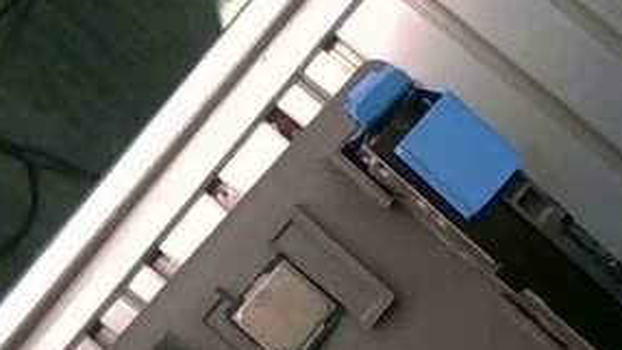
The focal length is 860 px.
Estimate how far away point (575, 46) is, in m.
0.38
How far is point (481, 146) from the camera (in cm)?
21.5
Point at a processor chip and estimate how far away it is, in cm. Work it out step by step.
Location: (285, 314)
Endpoints: (252, 285), (314, 340)
Size in pixels = √((314 - 252)² + (340 - 285)²) = 83 px
True size ≈ 3.4 cm
Distance = focal length · true size / size in pixels = 860 · 3.4 / 83 = 35.2 cm
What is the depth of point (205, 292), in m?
0.36
